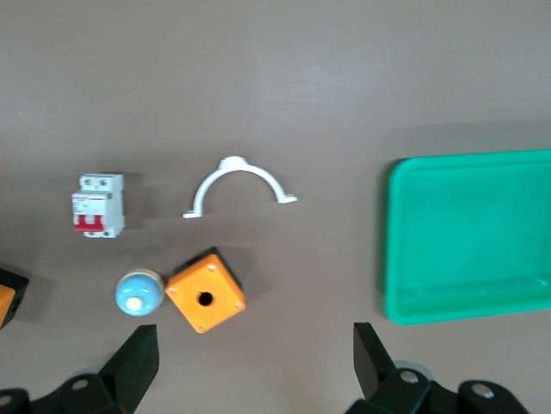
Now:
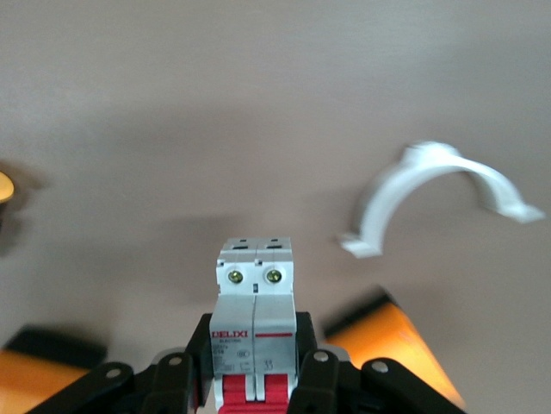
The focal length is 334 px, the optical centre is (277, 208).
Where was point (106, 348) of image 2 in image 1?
[28, 279]
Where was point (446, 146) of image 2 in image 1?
[242, 158]
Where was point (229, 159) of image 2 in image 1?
[114, 158]
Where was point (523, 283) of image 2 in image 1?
[305, 249]
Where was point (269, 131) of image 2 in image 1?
[138, 143]
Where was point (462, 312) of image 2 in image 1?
[268, 267]
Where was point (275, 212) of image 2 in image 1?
[143, 192]
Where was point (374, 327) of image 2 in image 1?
[198, 265]
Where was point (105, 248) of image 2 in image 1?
[33, 208]
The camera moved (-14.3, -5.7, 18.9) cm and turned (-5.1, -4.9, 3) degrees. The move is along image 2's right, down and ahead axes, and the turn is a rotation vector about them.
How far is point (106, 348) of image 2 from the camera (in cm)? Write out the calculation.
Match in image 1: (28, 279)
Lens distortion: small
Corrected for the turn = (28, 279) rotated by (5.1, 4.9, -3) degrees = (76, 257)
Shift in y = 257 - 348 = -91 px
Pixels from centre = 257 - 208 = 49 px
Depth = (focal length * move down - pixels from centre * move ahead) / shift = (334 * (-5.7) - 49 * 18.9) / (-91) = (-1903.8 - 926.1) / (-91) = -2829.9 / (-91) = 31.1 cm
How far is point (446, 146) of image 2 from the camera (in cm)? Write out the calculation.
Match in image 1: (242, 158)
Lens distortion: small
Corrected for the turn = (242, 158) rotated by (5.1, 4.9, -3) degrees = (267, 129)
Shift in x = 267 - 446 = -179 px
Pixels from centre = 267 - 277 = -10 px
Depth = (focal length * move right - pixels from centre * move ahead) / shift = (334 * (-14.3) - (-10) * 18.9) / (-179) = (-4776.2 - (-189)) / (-179) = -4587.2 / (-179) = 25.6 cm
